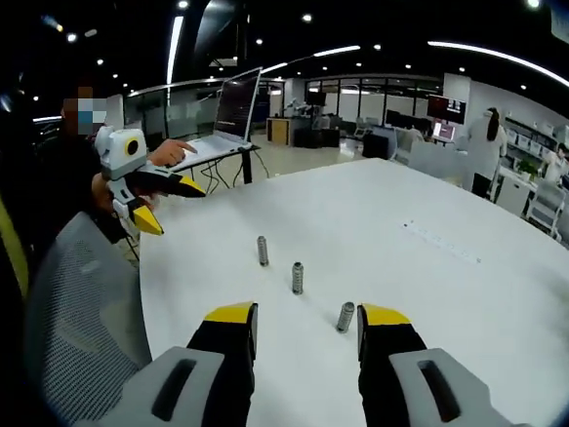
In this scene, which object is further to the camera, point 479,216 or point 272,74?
point 272,74

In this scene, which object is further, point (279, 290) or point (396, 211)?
point (396, 211)

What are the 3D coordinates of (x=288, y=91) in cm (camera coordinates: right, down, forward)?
(4.7, -368.0, 545.1)

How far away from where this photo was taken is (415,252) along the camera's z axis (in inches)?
14.26

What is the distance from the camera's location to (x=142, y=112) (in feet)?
13.761

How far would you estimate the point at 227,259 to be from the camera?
37.1 cm

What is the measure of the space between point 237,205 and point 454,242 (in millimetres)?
586

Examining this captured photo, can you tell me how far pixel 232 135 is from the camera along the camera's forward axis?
0.642 meters

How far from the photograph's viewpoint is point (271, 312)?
269 mm

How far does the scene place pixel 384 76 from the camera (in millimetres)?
4340

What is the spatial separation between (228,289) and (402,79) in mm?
6288

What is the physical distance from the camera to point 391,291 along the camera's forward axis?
283 millimetres

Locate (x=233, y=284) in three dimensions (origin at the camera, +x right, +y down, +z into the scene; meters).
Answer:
(-0.084, 0.114, 0.317)

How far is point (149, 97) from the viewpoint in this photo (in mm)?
4113

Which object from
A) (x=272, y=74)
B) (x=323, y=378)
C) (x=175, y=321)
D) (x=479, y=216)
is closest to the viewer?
(x=323, y=378)

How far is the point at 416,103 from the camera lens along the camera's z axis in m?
4.146

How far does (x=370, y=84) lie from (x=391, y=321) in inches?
250.07

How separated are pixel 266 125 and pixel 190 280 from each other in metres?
5.925

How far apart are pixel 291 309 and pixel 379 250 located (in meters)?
0.220

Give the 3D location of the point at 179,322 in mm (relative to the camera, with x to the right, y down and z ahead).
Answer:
(-158, 157, 245)

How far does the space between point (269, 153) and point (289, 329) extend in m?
4.614

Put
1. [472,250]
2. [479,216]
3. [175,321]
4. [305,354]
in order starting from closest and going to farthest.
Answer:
[305,354] < [175,321] < [472,250] < [479,216]

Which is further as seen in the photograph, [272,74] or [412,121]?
[272,74]
